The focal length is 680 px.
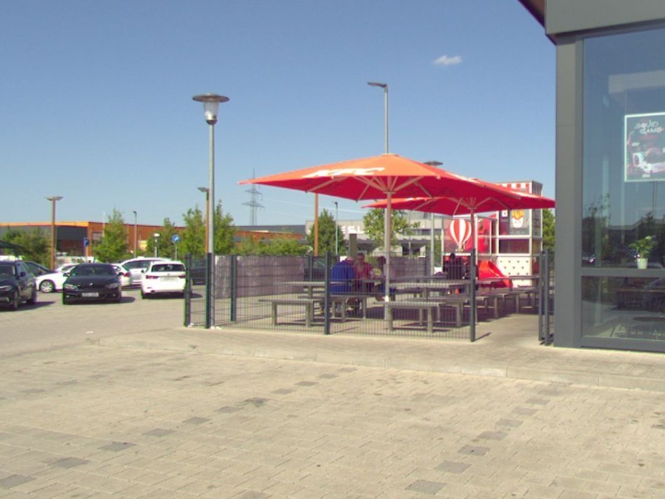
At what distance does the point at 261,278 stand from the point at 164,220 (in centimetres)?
6384

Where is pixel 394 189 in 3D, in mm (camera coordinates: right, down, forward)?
(1224, -1120, 13004)

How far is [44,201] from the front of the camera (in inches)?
2058

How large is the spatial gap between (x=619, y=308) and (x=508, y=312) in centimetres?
675

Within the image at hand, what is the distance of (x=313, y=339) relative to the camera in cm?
1034

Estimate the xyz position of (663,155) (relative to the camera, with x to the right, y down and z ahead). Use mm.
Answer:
(4153, -1143, 8016)

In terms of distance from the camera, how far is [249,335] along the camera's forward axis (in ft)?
36.7

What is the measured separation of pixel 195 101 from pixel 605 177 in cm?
750

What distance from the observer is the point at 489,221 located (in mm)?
22591

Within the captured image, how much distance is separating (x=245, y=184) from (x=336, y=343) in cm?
393

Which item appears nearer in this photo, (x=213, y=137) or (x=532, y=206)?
(x=213, y=137)

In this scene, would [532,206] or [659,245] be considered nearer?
[659,245]

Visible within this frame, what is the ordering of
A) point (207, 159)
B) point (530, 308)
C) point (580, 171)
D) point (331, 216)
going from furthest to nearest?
point (331, 216)
point (530, 308)
point (207, 159)
point (580, 171)

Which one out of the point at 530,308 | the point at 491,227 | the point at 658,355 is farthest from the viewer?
the point at 491,227

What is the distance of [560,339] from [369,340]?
9.21 ft

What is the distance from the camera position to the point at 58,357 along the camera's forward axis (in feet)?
32.4

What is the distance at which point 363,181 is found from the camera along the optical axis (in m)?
13.3

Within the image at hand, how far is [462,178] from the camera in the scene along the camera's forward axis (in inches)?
475

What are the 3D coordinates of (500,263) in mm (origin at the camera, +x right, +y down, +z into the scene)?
(5683, 458, 22277)

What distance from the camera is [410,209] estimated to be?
17828 mm

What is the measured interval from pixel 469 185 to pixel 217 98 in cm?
509

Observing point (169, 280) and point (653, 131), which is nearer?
point (653, 131)

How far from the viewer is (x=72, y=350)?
34.8 ft
